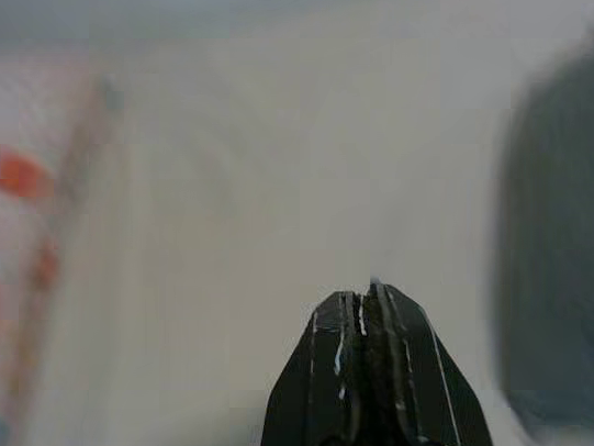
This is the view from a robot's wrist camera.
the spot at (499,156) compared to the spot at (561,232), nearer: the spot at (561,232)
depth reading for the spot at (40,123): 57 cm
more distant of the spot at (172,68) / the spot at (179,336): the spot at (172,68)
